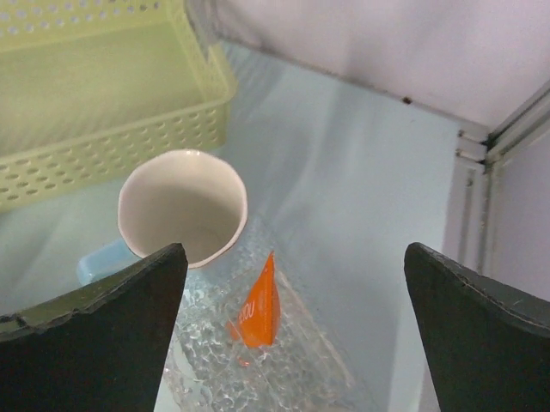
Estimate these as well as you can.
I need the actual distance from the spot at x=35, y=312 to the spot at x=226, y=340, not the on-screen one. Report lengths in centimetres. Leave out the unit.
24.9

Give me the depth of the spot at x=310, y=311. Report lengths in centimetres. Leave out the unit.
33.2

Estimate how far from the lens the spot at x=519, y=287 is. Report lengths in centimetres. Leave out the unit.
35.6

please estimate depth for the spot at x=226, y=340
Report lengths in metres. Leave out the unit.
0.315

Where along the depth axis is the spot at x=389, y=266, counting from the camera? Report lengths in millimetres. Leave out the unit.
356

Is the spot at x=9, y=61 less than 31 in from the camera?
Yes.

